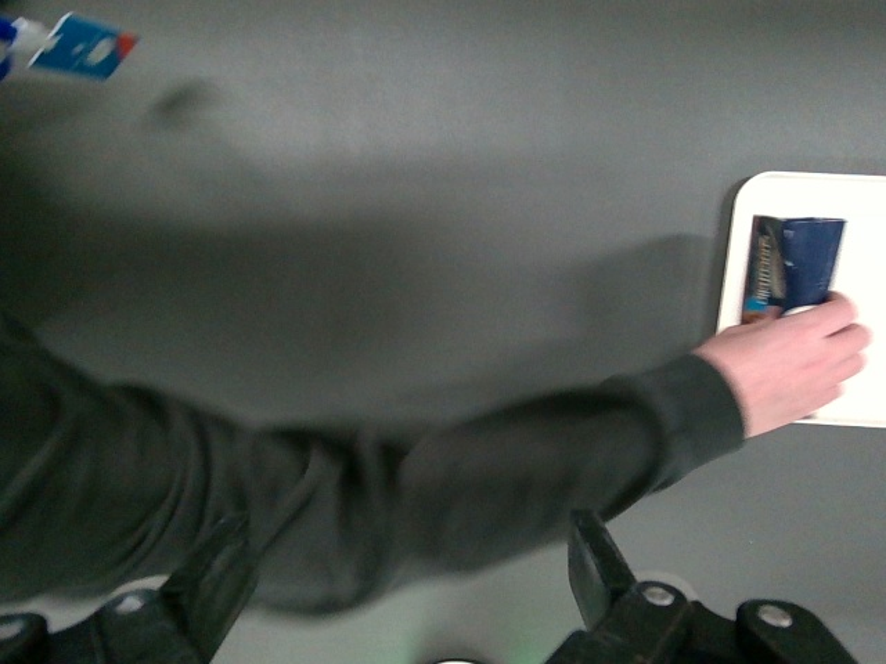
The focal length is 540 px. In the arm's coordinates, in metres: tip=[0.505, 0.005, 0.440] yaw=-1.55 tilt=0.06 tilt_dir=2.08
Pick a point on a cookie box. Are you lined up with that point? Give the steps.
Cookie box: at (796, 263)
Going straight down, the gripper lands at: (451, 322)
Gap right in the picture: about 0.264 m
Gap up in the picture: about 0.060 m
Picture right, in the arm's axes = (cos(yaw), sin(yaw)) = (cos(-1.55), sin(-1.55)) = (0.021, -1.000)
Picture up, in the arm's axes = (-sin(yaw), cos(yaw)) = (1.000, 0.021)
Move = gap right * picture right + gap up * picture up = 0.264 * (0.021, -1.000) + 0.060 * (1.000, 0.021) = (0.066, -0.263) m
Goal = tip + move = (0.505, 0.005) + (0.066, -0.263) = (0.571, -0.258) m
Distance to move = sqrt(0.066^2 + (-0.263)^2) = 0.271 m
Lined up (within 0.02 m)? 0.271 >= 0.02, so no
